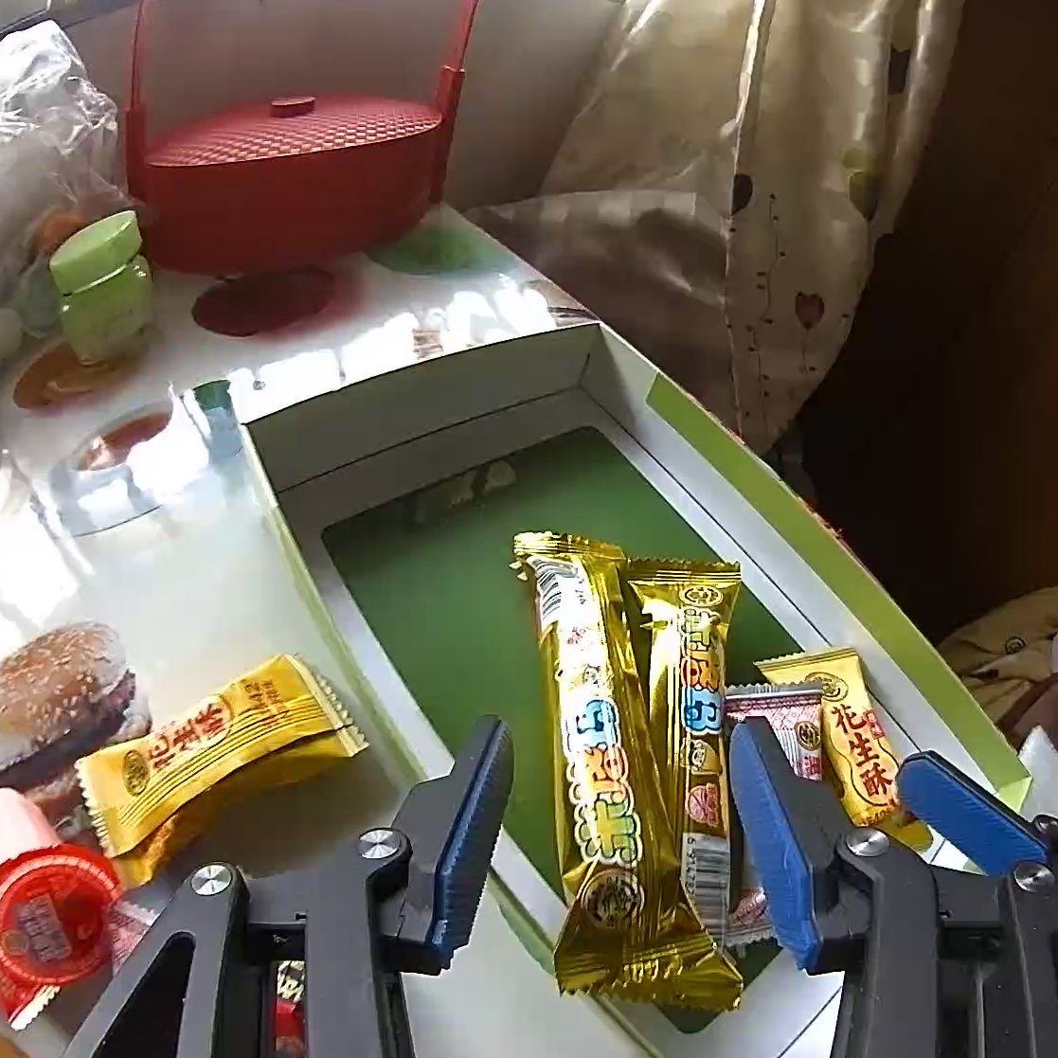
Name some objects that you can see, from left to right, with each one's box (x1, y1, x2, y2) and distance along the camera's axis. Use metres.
1. gold snack wrapper: [77, 655, 366, 878], 0.125 m
2. yellow candy wrapper: [110, 726, 366, 889], 0.124 m
3. gold snack wrapper: [514, 532, 743, 1011], 0.104 m
4. gold snack wrapper: [621, 560, 741, 942], 0.173 m
5. gold snack wrapper: [756, 648, 932, 851], 0.158 m

